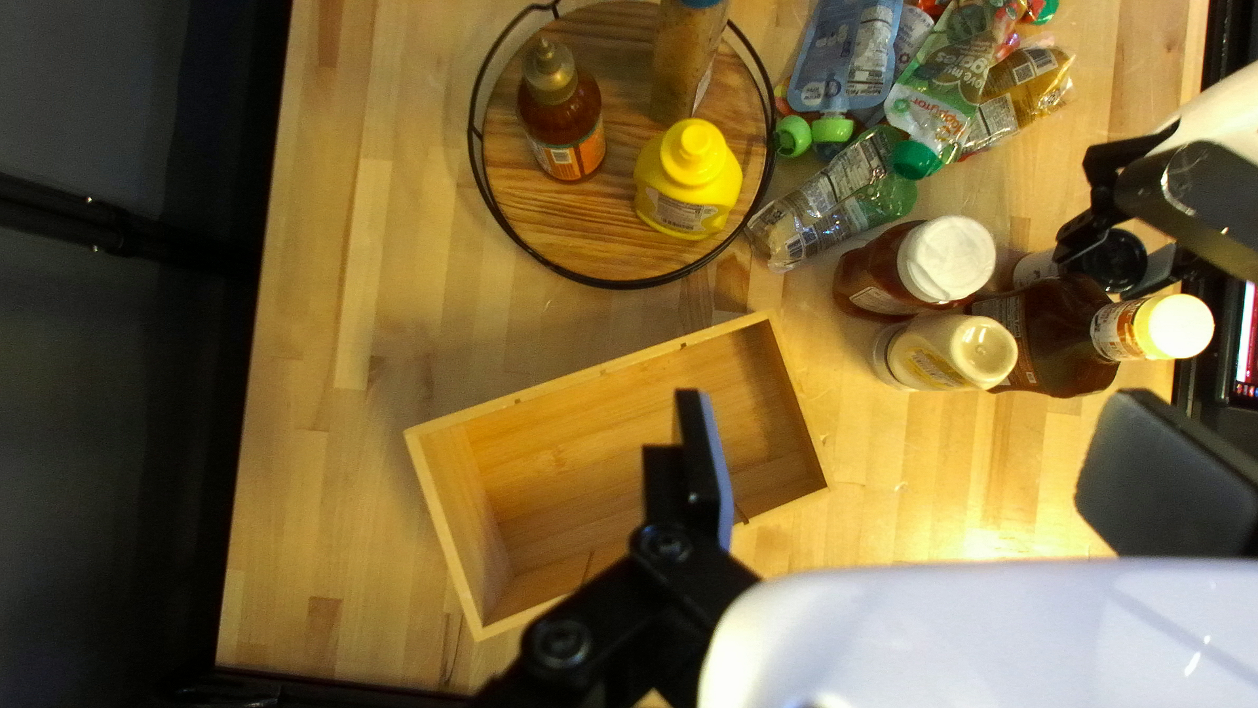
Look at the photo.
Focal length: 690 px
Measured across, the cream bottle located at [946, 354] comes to 0.053 m.
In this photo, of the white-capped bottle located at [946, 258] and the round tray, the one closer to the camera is the white-capped bottle.
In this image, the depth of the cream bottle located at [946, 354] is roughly 0.441 m.
